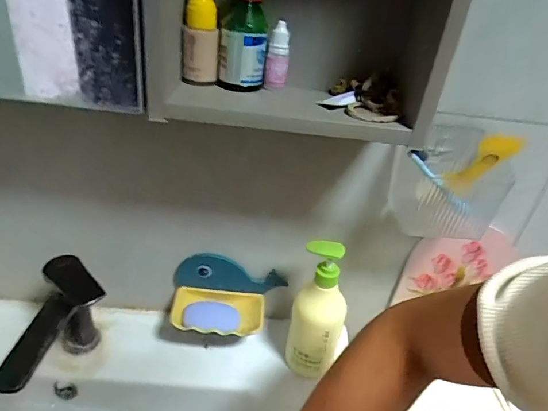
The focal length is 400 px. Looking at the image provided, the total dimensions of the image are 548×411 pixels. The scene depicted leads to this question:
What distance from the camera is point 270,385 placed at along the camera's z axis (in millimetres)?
564

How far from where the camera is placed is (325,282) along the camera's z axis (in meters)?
0.500

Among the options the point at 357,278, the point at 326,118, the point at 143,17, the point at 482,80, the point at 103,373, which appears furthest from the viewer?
the point at 357,278

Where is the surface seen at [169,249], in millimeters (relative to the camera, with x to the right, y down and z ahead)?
(-159, 68, 607)

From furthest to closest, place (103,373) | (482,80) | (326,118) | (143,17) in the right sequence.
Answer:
(103,373)
(482,80)
(326,118)
(143,17)

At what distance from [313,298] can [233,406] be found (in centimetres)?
20.0

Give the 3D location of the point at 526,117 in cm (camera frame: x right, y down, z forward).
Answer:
(31.0, -10.8, 49.0)

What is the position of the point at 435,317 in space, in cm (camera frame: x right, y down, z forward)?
(13.4, 9.3, 33.0)

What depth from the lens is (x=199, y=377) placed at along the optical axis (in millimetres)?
560

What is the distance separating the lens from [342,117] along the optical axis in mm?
374

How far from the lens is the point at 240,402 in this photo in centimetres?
55.6

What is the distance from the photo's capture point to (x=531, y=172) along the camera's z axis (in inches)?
20.23

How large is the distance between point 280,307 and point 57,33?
2.447ft

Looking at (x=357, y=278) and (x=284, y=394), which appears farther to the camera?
(x=357, y=278)

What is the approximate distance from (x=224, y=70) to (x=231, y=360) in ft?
1.341

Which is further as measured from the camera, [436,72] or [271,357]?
[271,357]

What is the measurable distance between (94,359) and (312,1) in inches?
21.01

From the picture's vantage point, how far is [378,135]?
0.365 meters

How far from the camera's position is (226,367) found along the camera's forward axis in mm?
577

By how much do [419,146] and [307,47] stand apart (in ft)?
0.647

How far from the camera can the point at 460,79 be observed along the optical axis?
0.425 meters

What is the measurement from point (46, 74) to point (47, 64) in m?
0.026

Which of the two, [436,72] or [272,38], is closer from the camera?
[436,72]
